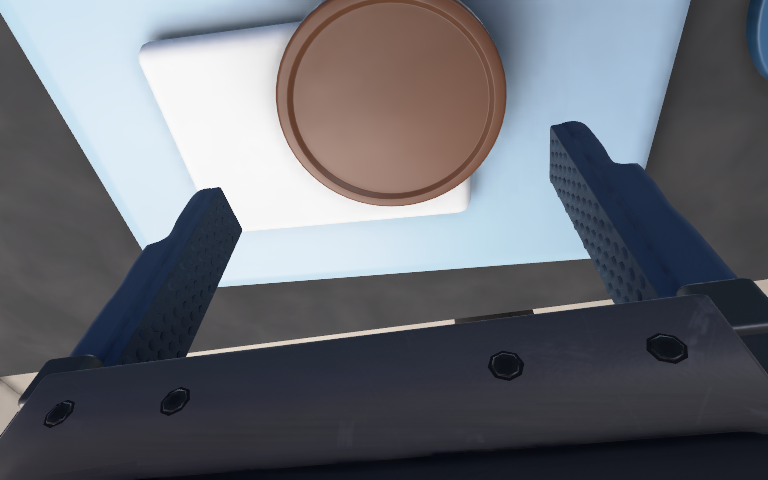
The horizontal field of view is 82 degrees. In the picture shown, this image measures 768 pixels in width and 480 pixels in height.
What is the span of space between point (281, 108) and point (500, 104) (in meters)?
0.09

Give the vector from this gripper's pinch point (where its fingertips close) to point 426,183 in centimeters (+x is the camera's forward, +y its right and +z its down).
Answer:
(5.7, 2.1, -0.7)

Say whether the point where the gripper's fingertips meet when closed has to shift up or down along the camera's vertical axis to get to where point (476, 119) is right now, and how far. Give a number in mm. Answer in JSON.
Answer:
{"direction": "up", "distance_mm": 32}

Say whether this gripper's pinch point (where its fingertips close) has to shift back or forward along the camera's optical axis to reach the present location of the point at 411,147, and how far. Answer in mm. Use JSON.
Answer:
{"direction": "forward", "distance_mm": 46}

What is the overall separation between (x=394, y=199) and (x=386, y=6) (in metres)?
0.08

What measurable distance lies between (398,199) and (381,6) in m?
0.08

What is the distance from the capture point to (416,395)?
61 millimetres

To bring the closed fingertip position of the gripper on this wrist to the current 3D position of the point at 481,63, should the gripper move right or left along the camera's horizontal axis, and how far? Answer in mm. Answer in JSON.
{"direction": "right", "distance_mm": 39}

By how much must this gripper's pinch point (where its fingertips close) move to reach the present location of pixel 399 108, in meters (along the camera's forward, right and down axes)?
(0.034, 0.007, -0.036)

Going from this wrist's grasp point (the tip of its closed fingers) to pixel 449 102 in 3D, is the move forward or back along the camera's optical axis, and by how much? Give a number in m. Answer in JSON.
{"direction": "forward", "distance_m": 0.032}

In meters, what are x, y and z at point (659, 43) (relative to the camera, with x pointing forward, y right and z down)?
(0.190, 0.117, -0.084)

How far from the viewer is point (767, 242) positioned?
298 millimetres

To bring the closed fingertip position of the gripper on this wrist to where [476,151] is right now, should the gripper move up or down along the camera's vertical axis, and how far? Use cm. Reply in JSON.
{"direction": "up", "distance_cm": 1.9}

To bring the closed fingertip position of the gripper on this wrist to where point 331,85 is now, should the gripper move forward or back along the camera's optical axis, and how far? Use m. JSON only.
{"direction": "forward", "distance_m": 0.029}

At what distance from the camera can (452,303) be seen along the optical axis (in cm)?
34.1

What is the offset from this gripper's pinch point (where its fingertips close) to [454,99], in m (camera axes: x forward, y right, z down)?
(0.032, 0.030, -0.038)

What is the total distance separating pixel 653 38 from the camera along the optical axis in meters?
0.19

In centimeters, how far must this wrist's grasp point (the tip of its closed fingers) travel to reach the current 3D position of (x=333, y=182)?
6.1

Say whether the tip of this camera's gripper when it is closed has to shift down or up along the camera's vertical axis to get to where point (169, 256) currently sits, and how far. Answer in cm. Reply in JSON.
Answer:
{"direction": "down", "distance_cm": 2.5}

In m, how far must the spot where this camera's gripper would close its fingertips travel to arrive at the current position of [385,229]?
0.10
